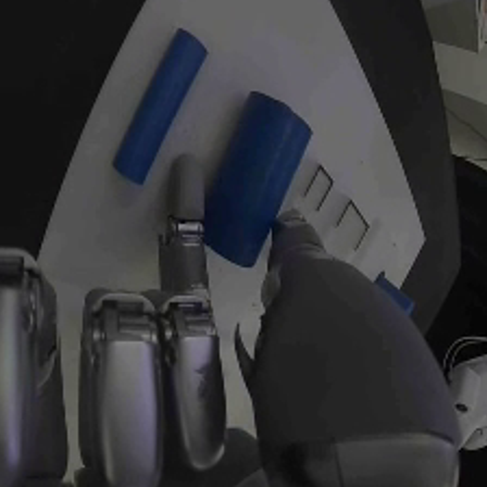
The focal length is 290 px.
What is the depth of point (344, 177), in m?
0.193
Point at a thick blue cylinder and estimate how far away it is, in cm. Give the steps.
Location: (255, 177)
Opposite edges: (217, 165), (285, 194)
Apparent size = sqrt((285 - 217)^2 + (194 - 165)^2) = 74 px
Actual size: about 3.2 cm
Depth = focal length * actual size / apparent size = 290 * 3.2 / 74 = 12.5 cm
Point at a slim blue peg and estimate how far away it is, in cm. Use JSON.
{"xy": [161, 101], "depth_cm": 10.0}
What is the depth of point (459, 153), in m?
1.187
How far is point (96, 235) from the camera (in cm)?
12.3
